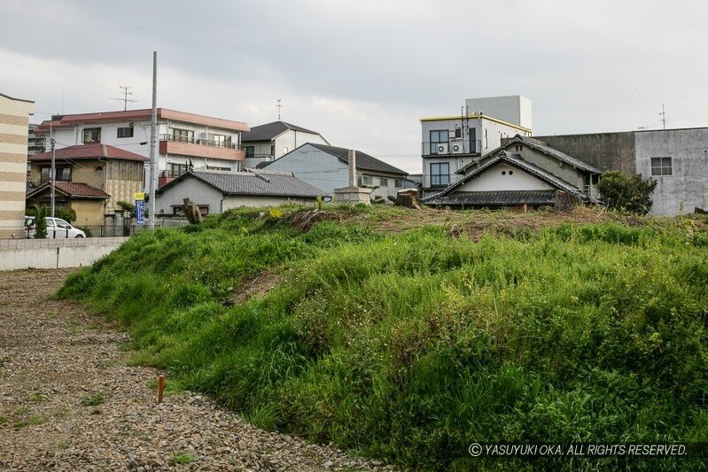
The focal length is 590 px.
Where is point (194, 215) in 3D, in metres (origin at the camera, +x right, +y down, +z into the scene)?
(-4.92, -0.63, 18.11)

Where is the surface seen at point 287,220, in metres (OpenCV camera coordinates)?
(-1.54, -0.37, 13.63)

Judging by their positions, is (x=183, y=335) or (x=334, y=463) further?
(x=183, y=335)

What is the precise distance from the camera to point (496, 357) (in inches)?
194

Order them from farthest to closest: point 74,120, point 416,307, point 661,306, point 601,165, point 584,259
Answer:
point 74,120
point 601,165
point 584,259
point 416,307
point 661,306

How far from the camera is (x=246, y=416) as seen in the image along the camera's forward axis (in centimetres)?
564

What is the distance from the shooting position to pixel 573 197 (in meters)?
17.0

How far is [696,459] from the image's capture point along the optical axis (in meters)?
3.77

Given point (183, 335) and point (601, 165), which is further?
point (601, 165)

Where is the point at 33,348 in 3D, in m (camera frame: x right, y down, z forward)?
(-4.71, 1.65, 8.62)

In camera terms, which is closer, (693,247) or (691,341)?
(691,341)

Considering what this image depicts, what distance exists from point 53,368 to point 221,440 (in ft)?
12.0

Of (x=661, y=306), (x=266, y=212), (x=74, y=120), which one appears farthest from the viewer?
(x=74, y=120)

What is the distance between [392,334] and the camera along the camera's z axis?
5422 mm

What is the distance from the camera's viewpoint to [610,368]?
4.63 m

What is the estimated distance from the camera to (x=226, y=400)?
6035 millimetres

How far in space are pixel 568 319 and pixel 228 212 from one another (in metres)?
13.7

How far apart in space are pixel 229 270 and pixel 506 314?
6.08 metres

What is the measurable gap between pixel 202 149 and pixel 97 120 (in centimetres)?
783

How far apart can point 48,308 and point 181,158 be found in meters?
32.0

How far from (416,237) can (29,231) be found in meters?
24.5

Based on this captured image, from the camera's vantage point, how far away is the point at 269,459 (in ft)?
15.6

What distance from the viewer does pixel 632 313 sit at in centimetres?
498
